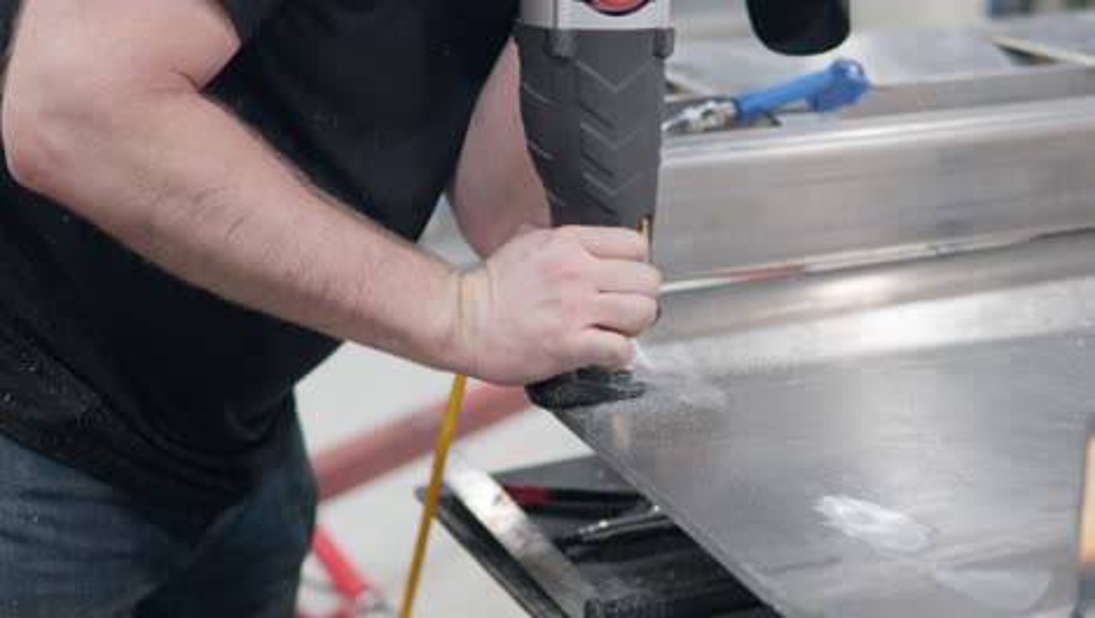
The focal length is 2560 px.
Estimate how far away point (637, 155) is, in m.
1.52
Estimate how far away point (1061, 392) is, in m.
1.56
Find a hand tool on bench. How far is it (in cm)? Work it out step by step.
Position in the image: (775, 99)
Endpoints: (663, 127), (866, 78)
Span in pixels = √((866 − 663)² + (127 − 78)²) = 209 px
Actual span ≈ 15.4 cm
Depth = focal length × actual span / span in pixels = 2560 × 15.4 / 209 = 188.6 cm
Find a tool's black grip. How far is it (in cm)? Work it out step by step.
Position in the image: (593, 150)
Endpoints: (593, 403), (597, 33)
Span in pixels = √((597 − 593)² + (403 − 33)²) = 370 px
Actual span ≈ 21.8 cm
Depth = focal length × actual span / span in pixels = 2560 × 21.8 / 370 = 150.8 cm
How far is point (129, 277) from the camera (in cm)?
166.0
